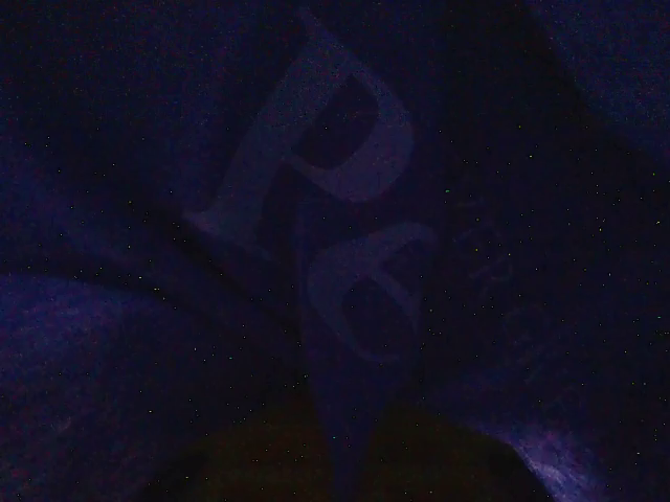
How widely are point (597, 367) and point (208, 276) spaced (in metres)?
0.10

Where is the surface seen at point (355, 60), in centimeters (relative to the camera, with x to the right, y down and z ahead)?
(0.4, -4.7, 9.7)

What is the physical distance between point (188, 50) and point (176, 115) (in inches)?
0.59

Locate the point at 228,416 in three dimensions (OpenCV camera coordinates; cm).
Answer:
(-2.7, 4.0, 10.1)

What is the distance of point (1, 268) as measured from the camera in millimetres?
96

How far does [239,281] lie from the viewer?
0.334 ft

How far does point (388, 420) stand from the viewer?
0.07m

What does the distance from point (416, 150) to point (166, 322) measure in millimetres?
74

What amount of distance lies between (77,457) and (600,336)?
0.13 meters

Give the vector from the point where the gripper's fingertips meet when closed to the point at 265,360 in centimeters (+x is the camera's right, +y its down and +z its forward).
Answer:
(-1.9, -0.8, 1.0)

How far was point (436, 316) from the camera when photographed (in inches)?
4.13

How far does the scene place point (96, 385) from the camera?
9.5 cm

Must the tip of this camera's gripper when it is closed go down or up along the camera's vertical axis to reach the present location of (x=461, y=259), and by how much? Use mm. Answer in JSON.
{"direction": "up", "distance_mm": 33}

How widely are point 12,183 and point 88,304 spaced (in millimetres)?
32

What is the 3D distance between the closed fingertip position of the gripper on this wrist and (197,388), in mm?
36

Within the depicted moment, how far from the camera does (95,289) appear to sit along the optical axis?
99 millimetres

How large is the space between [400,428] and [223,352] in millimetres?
50

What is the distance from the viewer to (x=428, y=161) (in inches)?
3.99

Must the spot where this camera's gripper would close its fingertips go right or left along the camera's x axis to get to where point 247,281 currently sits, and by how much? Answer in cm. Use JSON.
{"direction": "left", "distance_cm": 2.3}

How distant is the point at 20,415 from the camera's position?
9.2cm

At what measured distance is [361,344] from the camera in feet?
0.31

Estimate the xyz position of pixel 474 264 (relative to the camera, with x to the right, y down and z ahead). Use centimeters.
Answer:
(3.6, 0.2, 10.6)
